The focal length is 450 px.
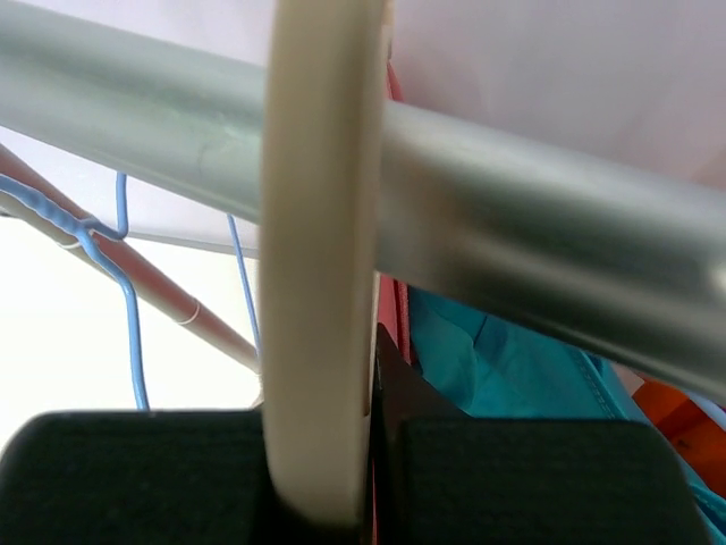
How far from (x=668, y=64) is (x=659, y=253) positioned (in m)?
0.29

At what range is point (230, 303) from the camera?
0.63 m

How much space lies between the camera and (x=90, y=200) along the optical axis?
64.2cm

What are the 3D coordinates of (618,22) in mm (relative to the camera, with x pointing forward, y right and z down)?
(262, 150, -151)

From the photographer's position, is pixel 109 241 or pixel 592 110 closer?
pixel 109 241

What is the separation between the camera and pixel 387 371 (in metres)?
0.10

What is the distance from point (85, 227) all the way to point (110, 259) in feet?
0.10

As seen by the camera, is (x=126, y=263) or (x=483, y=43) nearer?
(x=126, y=263)

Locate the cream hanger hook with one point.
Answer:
[323,250]

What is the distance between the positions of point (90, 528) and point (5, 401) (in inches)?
30.56

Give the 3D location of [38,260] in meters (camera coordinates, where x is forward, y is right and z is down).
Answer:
(0.723, -0.544, -0.025)

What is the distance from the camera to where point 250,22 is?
32.0 cm

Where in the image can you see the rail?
(546,239)

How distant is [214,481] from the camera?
3.1 cm

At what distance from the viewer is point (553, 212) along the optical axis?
0.07 metres

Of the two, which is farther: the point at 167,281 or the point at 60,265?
the point at 60,265

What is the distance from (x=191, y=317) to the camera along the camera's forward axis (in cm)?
33.4

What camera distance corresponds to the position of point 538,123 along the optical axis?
1.111 feet

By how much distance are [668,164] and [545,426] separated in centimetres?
39.3
